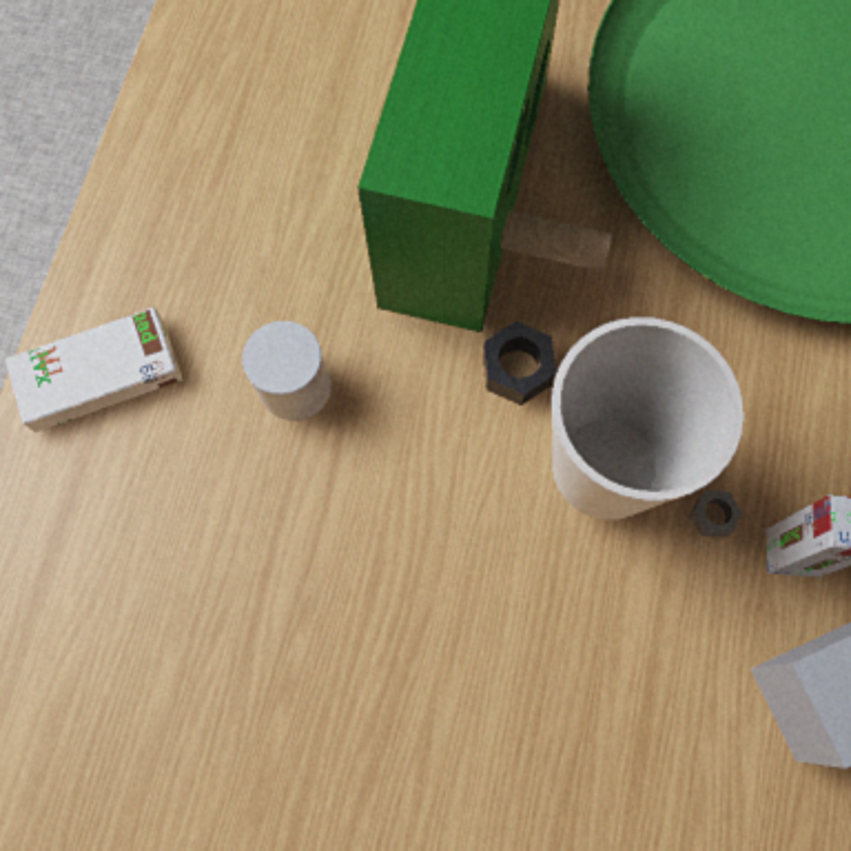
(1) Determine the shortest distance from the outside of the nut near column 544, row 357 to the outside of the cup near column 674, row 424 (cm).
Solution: 2.0 cm
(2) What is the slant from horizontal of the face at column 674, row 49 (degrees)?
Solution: 0°
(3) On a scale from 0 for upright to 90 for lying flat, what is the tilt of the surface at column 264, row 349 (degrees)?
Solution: 90°
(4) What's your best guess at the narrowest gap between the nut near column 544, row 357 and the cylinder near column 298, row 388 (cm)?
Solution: 7.4 cm
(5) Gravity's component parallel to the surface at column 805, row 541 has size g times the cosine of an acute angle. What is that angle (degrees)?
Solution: 0°
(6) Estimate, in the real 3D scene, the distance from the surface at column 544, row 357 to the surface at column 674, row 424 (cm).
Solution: 6.9 cm
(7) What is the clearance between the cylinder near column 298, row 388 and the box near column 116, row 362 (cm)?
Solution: 3.7 cm
